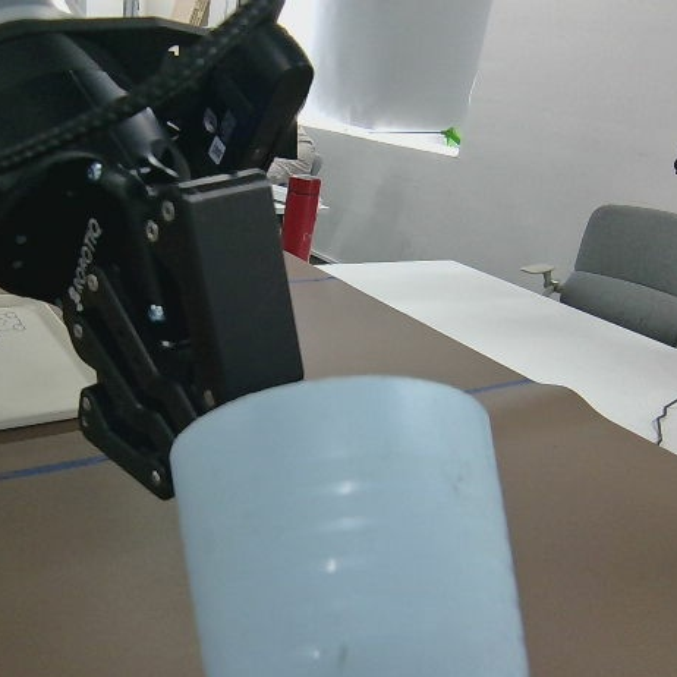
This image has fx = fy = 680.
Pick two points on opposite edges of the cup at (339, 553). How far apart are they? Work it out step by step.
Physical size: about 7.6 cm
Endpoints: (189, 576), (508, 529)
Size in pixels = sqrt((508 - 189)^2 + (576 - 529)^2) = 322 px
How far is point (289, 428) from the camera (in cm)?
14.8
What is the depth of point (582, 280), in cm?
238.1
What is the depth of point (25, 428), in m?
0.581
